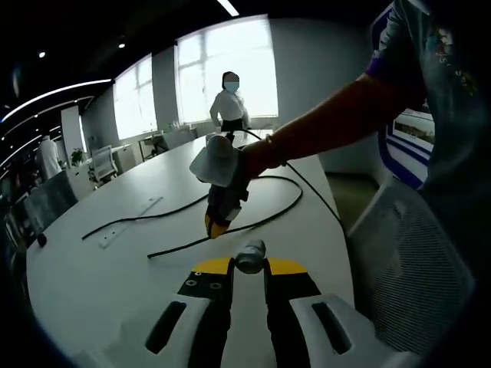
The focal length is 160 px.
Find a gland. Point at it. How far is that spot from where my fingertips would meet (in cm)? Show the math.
Where the fingertips would meet: pixel (253, 261), depth ≈ 11.6 cm
Gland: pixel (249, 256), depth ≈ 10.7 cm
Forward = object depth − fingertip depth = 10.7 − 11.6 = -0.9 cm
Right of the fingertips ≈ -0.3 cm
Down from the fingertips ≈ -0.8 cm
Distance = √(forward² + right² + down²) = √((-0.9)² + (-0.3)² + (-0.8)²) = 1.2 cm
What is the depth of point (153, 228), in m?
0.374
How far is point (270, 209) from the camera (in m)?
0.430
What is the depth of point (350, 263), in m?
0.260
